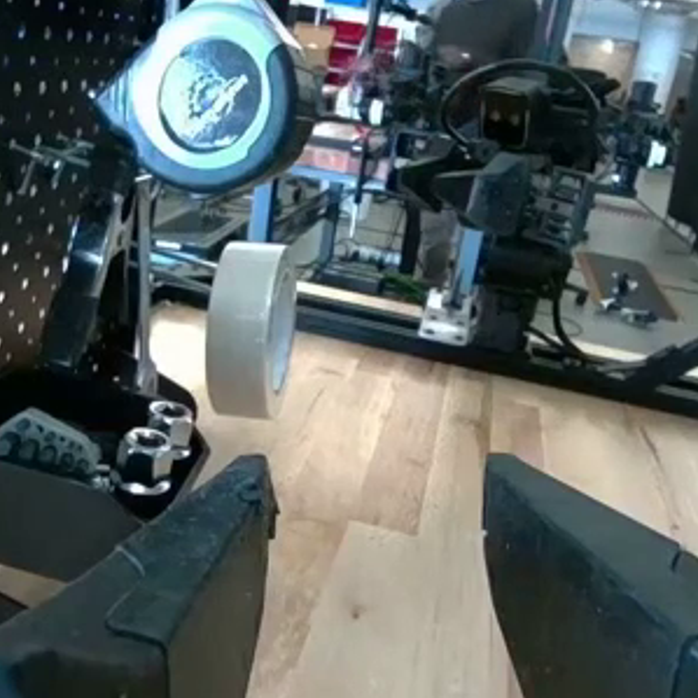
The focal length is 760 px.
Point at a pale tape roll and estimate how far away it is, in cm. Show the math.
Position in the image: (250, 309)
Edge pixels: (245, 416), (256, 244)
Apparent span = sqrt((256 - 245)^2 + (416 - 244)^2) = 172 px
Physical span: about 10.7 cm
Depth = focal length * physical span / apparent span = 760 * 10.7 / 172 = 47.3 cm
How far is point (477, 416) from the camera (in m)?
0.66
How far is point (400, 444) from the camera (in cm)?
59.3
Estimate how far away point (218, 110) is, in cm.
24.2
